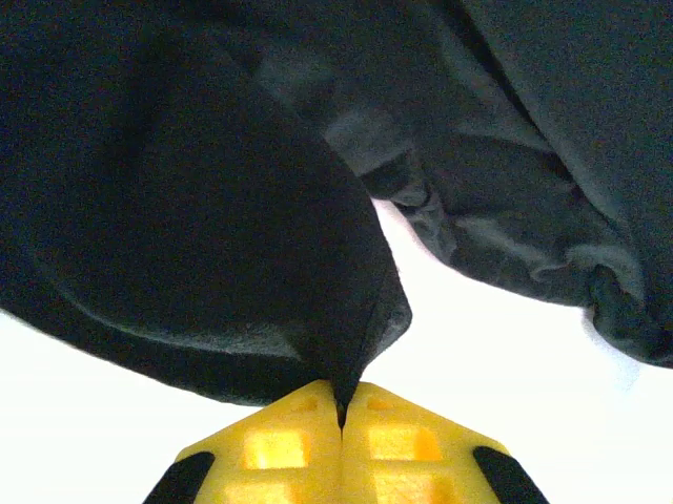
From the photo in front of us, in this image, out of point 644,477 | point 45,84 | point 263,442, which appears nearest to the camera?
point 263,442

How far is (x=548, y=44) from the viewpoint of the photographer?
0.20m

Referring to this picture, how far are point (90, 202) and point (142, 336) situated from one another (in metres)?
0.06

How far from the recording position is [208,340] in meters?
0.17

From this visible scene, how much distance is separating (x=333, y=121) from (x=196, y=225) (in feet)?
0.25

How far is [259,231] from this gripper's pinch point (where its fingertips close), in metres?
0.10

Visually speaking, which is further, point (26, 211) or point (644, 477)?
point (644, 477)

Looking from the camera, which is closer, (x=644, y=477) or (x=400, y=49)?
(x=400, y=49)

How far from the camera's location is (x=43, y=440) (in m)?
0.15

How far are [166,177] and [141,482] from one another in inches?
5.18

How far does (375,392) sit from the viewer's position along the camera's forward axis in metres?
0.08

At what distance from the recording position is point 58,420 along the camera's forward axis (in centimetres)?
15.5

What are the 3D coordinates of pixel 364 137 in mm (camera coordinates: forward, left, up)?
(196, -13, 54)

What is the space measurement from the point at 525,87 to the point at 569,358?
0.25 m

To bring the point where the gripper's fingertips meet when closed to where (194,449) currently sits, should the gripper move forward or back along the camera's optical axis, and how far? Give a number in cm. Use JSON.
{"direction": "back", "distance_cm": 2.9}

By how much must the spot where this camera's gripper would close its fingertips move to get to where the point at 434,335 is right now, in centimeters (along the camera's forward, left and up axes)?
(16.6, -6.0, -1.8)

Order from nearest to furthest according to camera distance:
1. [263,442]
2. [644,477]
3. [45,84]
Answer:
[263,442] → [45,84] → [644,477]

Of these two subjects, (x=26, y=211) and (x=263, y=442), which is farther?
(x=26, y=211)

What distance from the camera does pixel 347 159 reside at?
19.8cm

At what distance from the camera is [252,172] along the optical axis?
17.5 centimetres

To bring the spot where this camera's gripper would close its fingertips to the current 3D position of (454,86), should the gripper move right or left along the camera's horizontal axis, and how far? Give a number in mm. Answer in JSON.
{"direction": "right", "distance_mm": 56}

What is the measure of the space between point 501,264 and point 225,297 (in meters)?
0.17

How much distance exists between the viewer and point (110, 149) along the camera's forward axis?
0.494ft

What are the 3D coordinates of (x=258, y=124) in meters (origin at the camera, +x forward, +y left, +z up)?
(0.171, 0.033, 0.053)

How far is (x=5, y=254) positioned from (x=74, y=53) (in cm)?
7.3

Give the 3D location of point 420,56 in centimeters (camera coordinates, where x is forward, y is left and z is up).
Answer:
(19.0, -3.8, 9.1)

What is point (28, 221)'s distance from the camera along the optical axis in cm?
14.1
